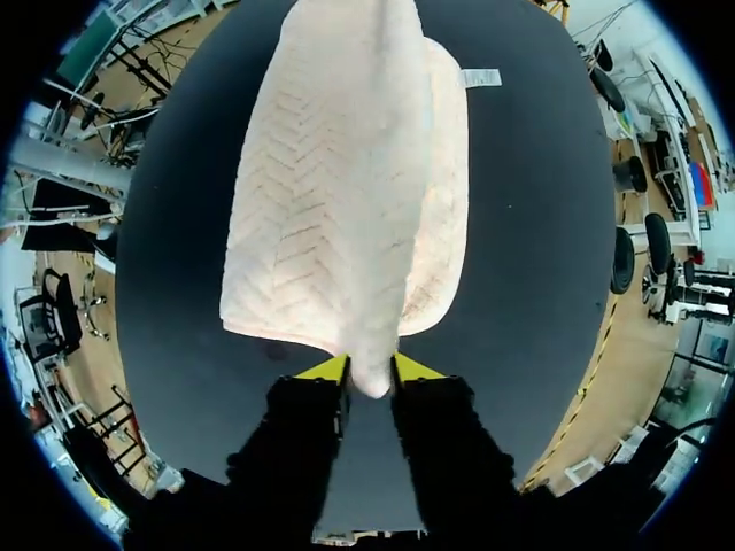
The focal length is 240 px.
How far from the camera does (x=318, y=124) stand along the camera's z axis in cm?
16.6

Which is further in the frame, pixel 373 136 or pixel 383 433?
pixel 383 433

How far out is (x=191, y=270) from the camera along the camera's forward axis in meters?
0.196

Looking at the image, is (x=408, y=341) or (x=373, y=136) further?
(x=408, y=341)

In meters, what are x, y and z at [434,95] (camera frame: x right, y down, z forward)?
(0.054, -0.156, 0.167)

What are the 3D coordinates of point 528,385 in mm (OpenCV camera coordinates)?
(179, 129, 214)

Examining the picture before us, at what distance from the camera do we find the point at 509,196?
0.665 ft

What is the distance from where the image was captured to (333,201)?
0.162m

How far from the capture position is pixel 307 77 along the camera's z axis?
0.536ft

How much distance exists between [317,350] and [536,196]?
26.6 cm

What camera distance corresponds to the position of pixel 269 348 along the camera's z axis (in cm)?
20.1

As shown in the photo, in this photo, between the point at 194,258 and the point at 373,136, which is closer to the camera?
the point at 373,136

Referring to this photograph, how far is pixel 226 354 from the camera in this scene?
200 millimetres

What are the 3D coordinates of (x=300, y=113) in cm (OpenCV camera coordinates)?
(-6.2, -13.5, 16.6)

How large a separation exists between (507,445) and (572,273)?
231 mm

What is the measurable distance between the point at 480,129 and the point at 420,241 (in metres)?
0.145

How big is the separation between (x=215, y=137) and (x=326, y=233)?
0.617 ft

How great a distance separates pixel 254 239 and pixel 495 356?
0.788 feet

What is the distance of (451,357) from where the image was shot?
0.683 feet

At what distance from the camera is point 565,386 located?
0.217 m

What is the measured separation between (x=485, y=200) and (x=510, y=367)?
17.3cm
